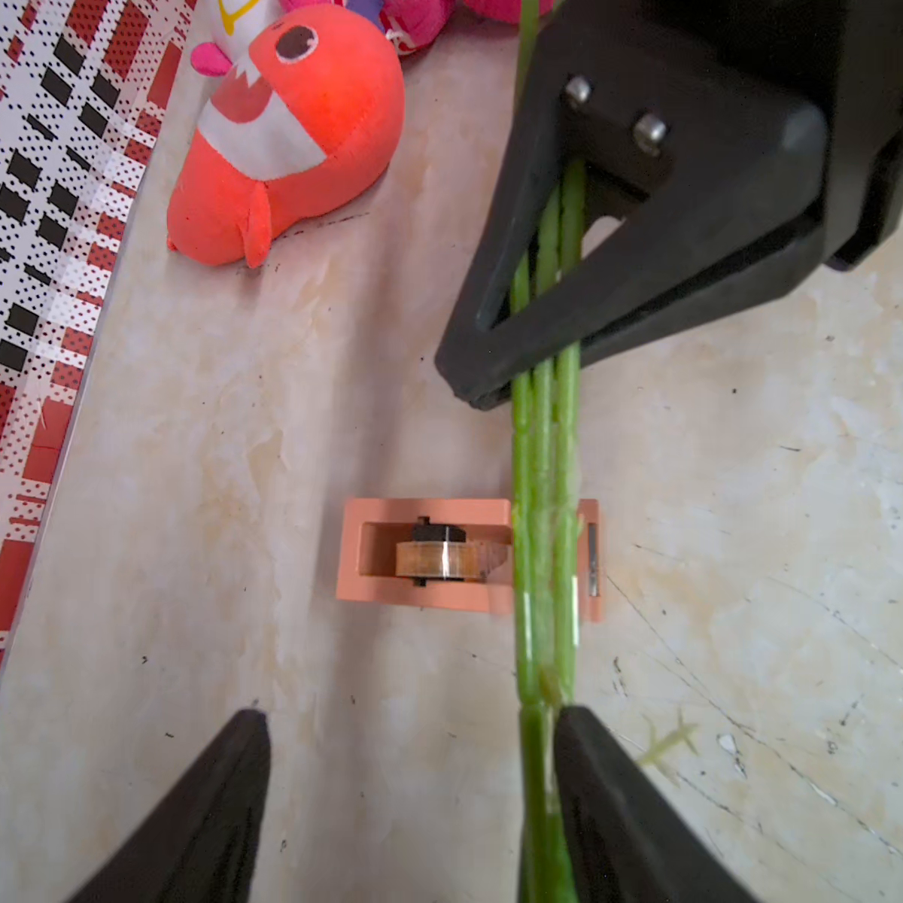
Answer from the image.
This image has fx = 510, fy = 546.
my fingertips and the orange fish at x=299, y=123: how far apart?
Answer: 11.2 in.
